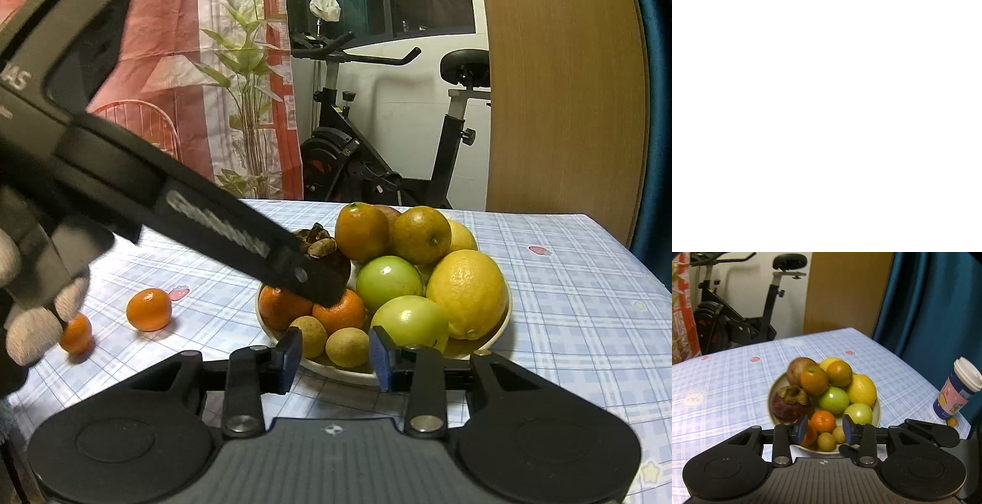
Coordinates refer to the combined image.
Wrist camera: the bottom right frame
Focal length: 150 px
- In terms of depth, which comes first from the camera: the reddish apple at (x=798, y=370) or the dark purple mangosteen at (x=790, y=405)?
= dark purple mangosteen
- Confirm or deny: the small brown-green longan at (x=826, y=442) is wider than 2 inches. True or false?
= False
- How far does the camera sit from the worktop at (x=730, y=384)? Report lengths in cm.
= 26.4
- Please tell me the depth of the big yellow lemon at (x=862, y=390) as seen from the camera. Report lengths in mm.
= 231
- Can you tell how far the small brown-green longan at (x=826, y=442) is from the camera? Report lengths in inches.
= 7.0
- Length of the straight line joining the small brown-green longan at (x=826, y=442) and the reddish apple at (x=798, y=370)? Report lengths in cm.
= 12.4
